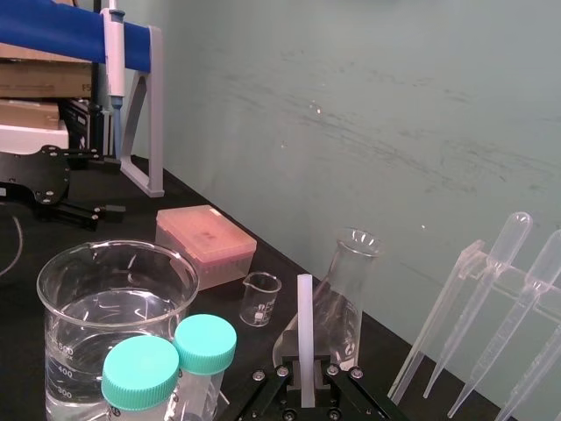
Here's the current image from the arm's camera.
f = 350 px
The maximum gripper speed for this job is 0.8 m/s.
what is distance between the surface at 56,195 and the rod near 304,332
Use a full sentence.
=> The rod near 304,332 lies at a distance from the surface at 56,195 of about 28.9 centimetres.
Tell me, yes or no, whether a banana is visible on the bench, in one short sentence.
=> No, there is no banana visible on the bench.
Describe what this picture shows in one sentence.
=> A robot gripper's view of a dark lab bench against a pale wall, with a glass beaker of clear liquid, turquoise-capped containers, a flask, a small beaker, a pinkish box, a pipette on a stand and a rack of clear plastic droppers.
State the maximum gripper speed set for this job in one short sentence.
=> The maximum gripper speed is 0.8 m/s.
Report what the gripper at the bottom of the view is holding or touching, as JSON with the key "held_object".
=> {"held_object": "white upright stick-like piece"}
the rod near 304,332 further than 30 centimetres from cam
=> No.
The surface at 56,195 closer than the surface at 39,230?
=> Yes.
